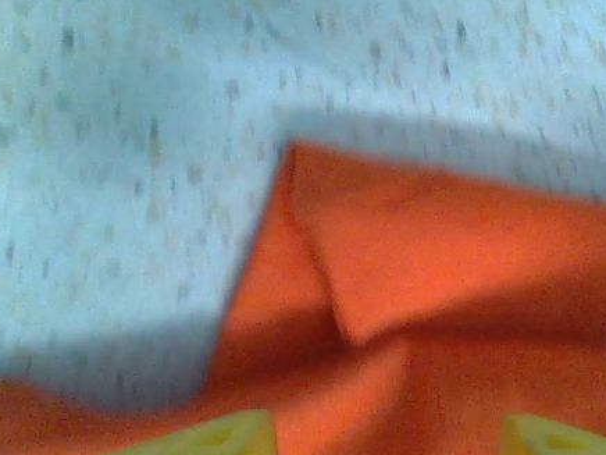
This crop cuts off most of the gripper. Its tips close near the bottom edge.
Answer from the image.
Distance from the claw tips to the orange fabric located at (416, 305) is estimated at 62 mm.
